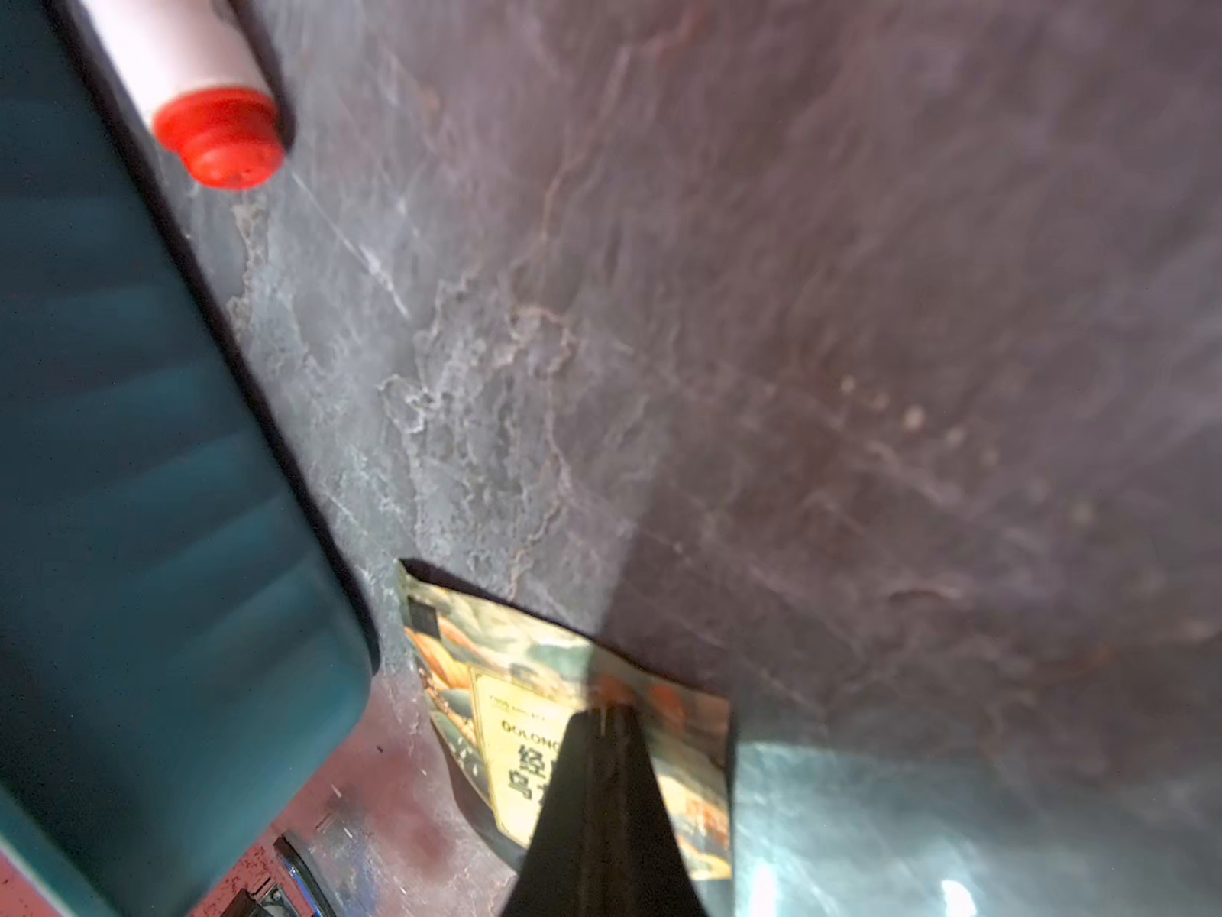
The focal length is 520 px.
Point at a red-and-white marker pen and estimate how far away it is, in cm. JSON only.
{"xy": [176, 46], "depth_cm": 6.5}
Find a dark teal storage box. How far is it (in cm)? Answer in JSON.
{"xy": [125, 654], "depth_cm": 9.1}
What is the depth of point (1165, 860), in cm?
5.3
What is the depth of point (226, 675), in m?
0.105
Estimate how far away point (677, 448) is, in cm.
6.5
